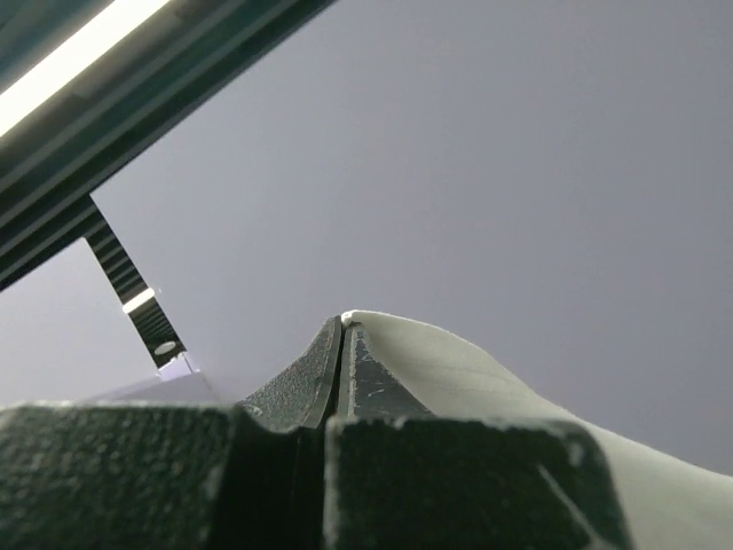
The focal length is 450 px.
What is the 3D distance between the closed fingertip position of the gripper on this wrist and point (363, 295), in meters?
0.461

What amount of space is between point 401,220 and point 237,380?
0.347 meters

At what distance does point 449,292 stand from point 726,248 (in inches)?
12.25

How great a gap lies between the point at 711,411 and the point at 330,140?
1.877ft

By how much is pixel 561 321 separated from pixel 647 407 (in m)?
0.148

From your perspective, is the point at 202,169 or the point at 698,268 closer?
the point at 698,268

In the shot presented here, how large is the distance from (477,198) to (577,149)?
12.5 cm

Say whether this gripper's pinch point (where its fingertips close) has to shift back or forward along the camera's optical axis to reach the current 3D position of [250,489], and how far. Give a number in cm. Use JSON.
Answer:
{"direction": "back", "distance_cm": 10.8}

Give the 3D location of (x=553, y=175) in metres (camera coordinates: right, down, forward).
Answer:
(0.223, -0.120, 0.527)

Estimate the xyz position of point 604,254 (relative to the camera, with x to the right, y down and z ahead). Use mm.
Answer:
(284, -27, 528)

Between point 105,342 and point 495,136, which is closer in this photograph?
point 495,136

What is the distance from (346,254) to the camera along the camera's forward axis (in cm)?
60.6

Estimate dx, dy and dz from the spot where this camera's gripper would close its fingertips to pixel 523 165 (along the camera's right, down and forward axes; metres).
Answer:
(0.196, -0.152, 0.383)

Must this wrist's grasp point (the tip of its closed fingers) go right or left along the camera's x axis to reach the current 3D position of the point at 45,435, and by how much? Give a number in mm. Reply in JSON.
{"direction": "left", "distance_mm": 18}

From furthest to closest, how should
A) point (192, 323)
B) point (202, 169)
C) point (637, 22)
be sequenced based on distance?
point (192, 323) → point (202, 169) → point (637, 22)

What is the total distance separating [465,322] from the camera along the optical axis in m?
0.584

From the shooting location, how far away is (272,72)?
583 millimetres

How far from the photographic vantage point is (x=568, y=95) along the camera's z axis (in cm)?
50.7

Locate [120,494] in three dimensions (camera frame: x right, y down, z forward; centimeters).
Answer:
(-1.7, 1.5, 3.0)

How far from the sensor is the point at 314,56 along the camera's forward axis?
0.566 meters

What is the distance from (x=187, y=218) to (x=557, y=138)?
1.663ft

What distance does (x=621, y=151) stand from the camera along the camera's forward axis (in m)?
0.504

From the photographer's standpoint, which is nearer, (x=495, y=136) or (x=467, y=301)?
(x=495, y=136)

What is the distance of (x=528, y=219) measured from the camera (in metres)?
0.542

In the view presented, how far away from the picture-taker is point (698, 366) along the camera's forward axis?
1.715 feet

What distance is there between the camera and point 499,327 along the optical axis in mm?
574

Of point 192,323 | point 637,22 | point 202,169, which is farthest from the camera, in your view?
point 192,323
